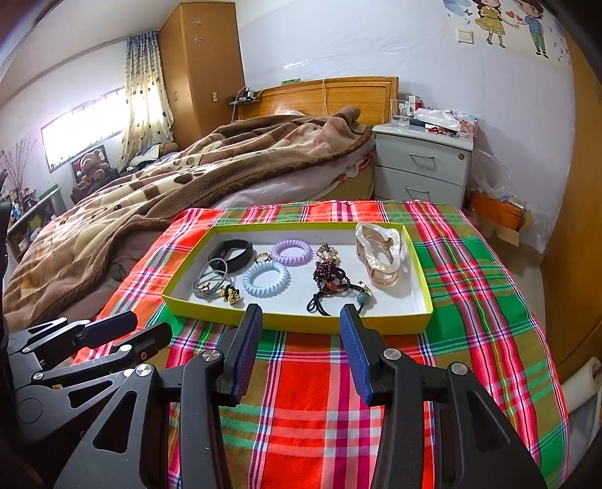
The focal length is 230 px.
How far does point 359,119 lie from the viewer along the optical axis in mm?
1138

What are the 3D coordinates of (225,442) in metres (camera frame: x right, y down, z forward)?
(-0.058, 0.149, 0.129)

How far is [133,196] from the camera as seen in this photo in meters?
0.73

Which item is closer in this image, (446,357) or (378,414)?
(378,414)

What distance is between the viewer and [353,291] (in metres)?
0.24

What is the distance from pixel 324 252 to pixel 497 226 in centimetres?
102.0

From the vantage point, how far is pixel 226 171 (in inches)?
23.96

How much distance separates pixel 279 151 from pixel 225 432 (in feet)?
2.39

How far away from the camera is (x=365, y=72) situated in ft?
3.46

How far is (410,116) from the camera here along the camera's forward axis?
789 mm

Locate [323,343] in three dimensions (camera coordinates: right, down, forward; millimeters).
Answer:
(22, 83, 202)

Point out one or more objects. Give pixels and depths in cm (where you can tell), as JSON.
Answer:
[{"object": "black band", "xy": [231, 255]}, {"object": "grey nightstand", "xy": [421, 169], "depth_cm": 75.1}, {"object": "blue coil tie", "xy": [266, 278]}, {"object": "purple coil tie", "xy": [292, 252]}, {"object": "shallow yellow-green tray", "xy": [301, 324], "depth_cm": 19.9}, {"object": "brown blanket", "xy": [169, 188]}]

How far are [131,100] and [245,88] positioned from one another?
127.9cm

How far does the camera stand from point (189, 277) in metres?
0.28

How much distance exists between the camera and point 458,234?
30.3 cm

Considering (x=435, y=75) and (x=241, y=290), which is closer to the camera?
(x=241, y=290)

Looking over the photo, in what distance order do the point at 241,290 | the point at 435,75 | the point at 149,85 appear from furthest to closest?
the point at 149,85 → the point at 435,75 → the point at 241,290

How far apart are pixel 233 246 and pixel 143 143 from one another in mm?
2488
